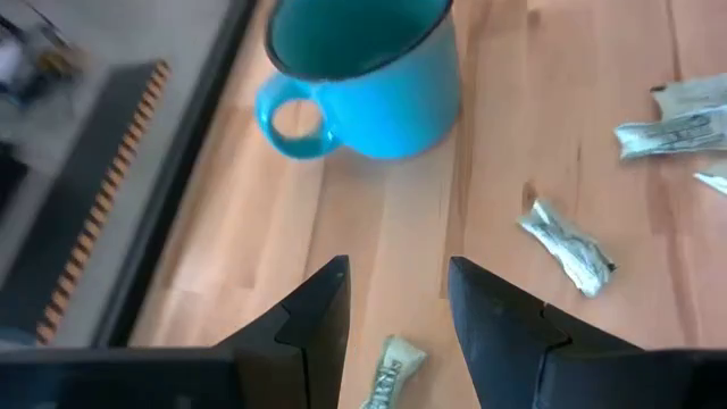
Query: Turn the photo upside down with a half-turn. Is the cup then to the left or right of the packet @ (588, 267)?
Result: right
Query: If the wrist rolled 180 degrees so the camera is upside down, would the packet @ (588, 267) show up to the right or left of the cup?
Result: left
